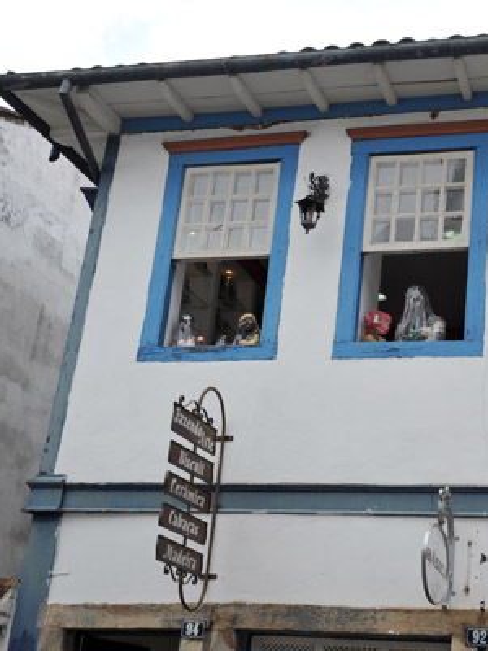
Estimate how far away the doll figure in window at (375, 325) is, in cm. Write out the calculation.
Edge pixels: (377, 309), (377, 341)
True span ≈ 27.0 cm
Span in the image = 341 − 309 = 32 px
Focal length ≈ 1200 px
Distance from the camera = focal length × true span ÷ span in the image = 1200 × 27.0 ÷ 32 = 1012.5 cm
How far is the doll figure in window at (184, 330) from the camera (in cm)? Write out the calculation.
Edge pixels: (185, 313), (185, 347)
True span ≈ 29.3 cm
Span in the image = 347 − 313 = 34 px
Distance from the camera = focal length × true span ÷ span in the image = 1200 × 29.3 ÷ 34 = 1034.1 cm
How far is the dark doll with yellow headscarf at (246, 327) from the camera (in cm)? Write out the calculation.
Edge pixels: (246, 313), (246, 345)
True span ≈ 27.7 cm
Span in the image = 345 − 313 = 32 px
Distance from the camera = focal length × true span ÷ span in the image = 1200 × 27.7 ÷ 32 = 1038.8 cm
